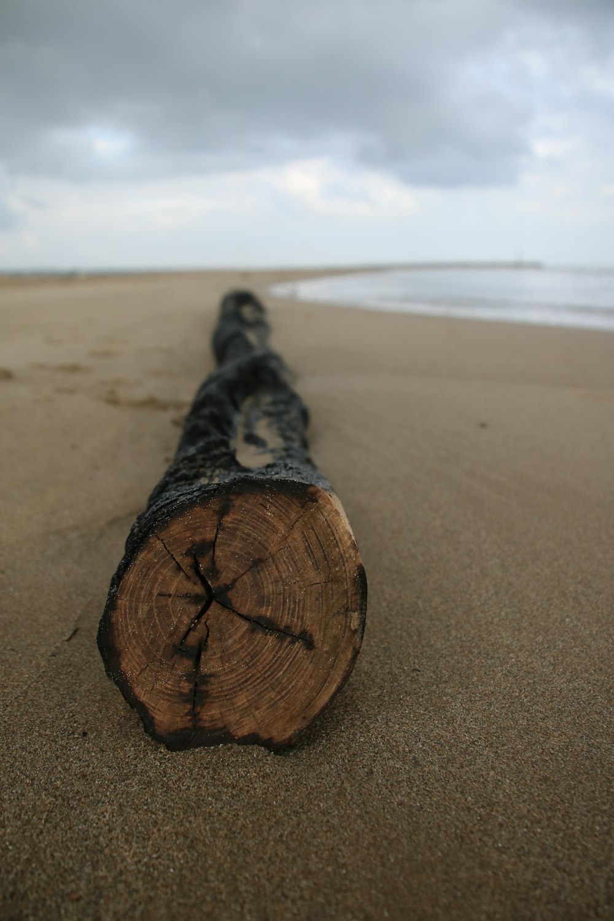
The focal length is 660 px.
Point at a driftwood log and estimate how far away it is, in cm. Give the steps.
Pixel: (237, 563)
Edge pixels: (223, 740), (256, 298)
Span in the image = sqrt((256 - 223)^2 + (740 - 298)^2) = 443 px
Actual span ≈ 50.0 cm
Depth = focal length * actual span / span in the image = 660 * 50.0 / 443 = 74.5 cm
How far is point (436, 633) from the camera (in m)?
0.95
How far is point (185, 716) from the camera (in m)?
0.74
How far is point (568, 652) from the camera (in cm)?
90.7
